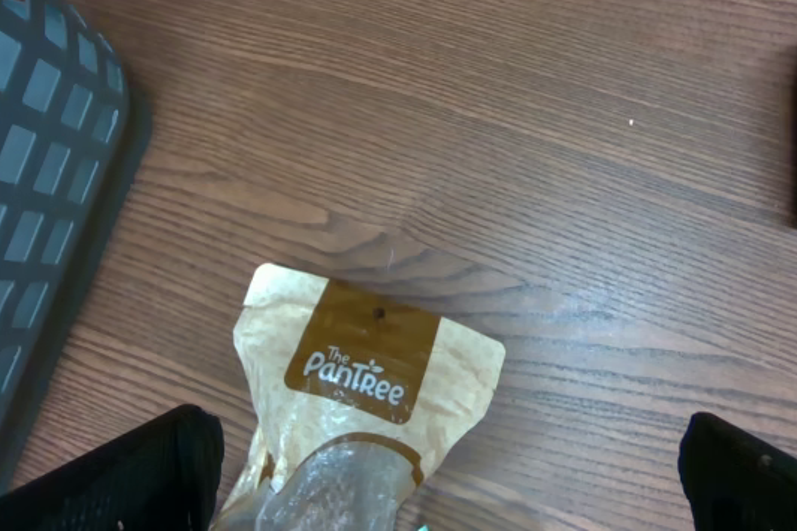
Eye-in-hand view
the grey basket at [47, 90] lateral position vs fingertips: 186 mm to the left
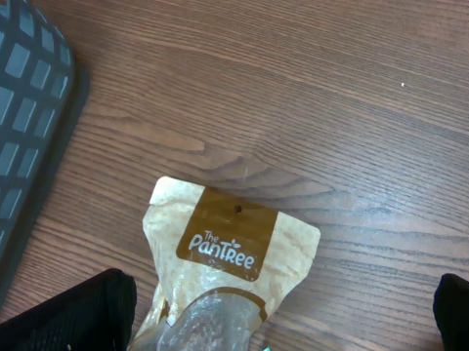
the grey basket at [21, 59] lateral position vs fingertips: 185 mm to the left
